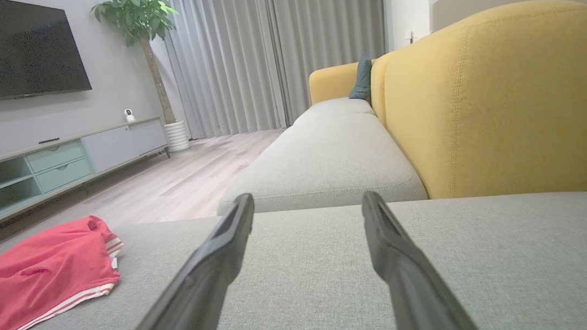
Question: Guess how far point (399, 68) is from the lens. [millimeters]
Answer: Around 1027 millimeters

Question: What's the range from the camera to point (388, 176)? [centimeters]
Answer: Around 66.9 centimeters

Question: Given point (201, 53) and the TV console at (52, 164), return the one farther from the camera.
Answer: Point (201, 53)

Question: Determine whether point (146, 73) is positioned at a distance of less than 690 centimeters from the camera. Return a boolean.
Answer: True

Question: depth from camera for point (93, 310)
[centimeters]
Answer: Around 33.0 centimeters

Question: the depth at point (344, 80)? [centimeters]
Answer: Around 275.7 centimeters

